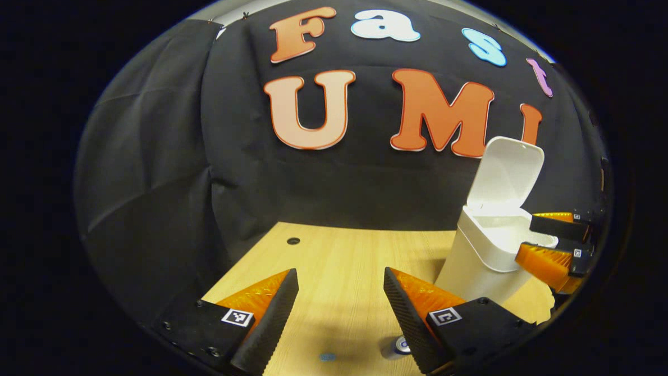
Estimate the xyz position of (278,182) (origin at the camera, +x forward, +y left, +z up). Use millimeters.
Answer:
(617, 197, 23)

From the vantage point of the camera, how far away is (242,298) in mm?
81

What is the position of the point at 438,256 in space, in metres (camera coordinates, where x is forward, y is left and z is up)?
(0.435, -0.310, -0.230)

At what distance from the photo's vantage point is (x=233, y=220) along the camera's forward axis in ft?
1.877

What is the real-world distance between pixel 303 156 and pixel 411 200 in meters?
0.376

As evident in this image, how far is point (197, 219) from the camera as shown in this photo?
462 mm

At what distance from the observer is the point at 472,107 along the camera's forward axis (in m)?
0.356

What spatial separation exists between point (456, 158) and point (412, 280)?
483 mm

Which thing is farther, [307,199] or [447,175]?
[307,199]

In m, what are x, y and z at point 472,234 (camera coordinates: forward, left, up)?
(0.223, -0.229, -0.086)

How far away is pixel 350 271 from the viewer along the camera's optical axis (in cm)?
41.0

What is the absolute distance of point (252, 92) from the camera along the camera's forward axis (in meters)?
0.482

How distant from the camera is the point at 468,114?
36.9cm

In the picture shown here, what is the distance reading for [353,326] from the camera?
0.245 m

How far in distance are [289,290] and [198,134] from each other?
60.3 cm

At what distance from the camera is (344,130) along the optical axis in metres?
0.482

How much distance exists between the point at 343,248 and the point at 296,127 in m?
0.440

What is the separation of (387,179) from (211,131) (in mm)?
601

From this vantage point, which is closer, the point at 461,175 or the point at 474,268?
the point at 474,268

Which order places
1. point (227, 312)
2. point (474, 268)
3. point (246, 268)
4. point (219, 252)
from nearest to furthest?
1. point (227, 312)
2. point (474, 268)
3. point (246, 268)
4. point (219, 252)

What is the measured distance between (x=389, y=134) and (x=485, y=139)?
0.314 metres

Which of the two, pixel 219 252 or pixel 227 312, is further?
pixel 219 252

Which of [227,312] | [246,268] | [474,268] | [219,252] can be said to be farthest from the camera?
[219,252]
